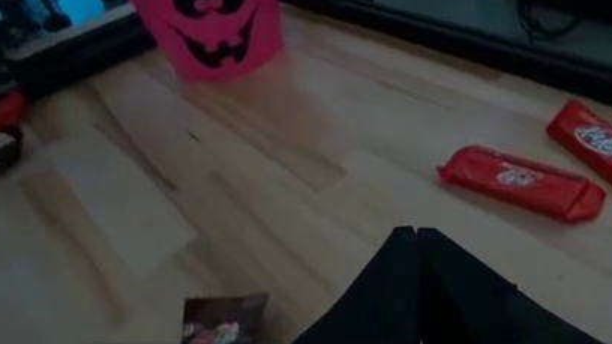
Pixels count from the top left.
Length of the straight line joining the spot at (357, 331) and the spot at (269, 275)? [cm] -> About 21.5 cm.
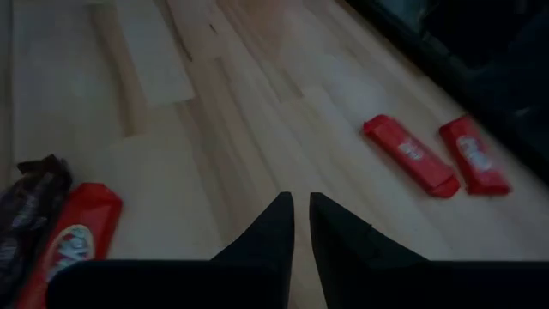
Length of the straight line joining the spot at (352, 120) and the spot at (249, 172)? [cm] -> About 11.3 cm.
